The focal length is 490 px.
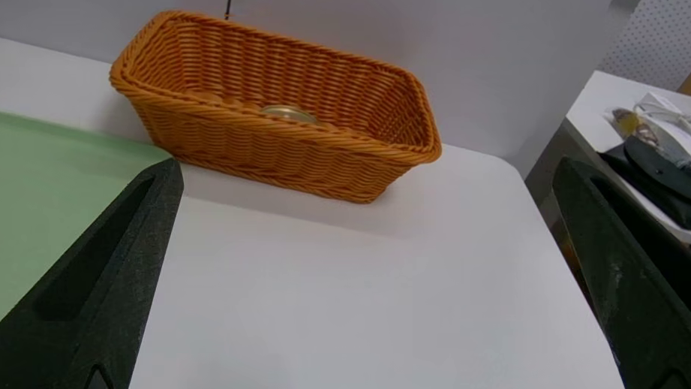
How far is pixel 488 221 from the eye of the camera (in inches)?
20.91

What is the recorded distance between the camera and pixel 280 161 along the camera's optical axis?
0.447 metres

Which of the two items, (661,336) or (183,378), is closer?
(661,336)

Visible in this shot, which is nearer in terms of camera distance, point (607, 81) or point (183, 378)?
point (183, 378)

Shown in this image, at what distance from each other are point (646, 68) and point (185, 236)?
1.412 m

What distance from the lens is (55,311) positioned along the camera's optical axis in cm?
7.5

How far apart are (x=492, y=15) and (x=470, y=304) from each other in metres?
0.320

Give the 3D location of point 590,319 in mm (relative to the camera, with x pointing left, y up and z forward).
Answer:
(-223, -115, 454)

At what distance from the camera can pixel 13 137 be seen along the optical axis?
1.368ft

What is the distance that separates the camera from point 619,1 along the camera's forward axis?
1.849 feet

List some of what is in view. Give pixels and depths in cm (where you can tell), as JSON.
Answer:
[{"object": "can", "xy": [288, 113]}, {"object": "cluttered side table", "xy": [688, 175], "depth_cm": 70.7}]

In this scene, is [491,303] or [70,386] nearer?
[70,386]

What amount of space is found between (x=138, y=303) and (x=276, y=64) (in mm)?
490

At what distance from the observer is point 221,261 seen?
0.380 metres

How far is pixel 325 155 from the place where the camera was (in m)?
0.428

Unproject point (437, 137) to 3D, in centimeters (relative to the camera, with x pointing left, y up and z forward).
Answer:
(-8.4, 5.3, 45.7)

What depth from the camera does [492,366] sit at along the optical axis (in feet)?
1.242

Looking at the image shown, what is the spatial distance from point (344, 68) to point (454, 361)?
33.7 cm
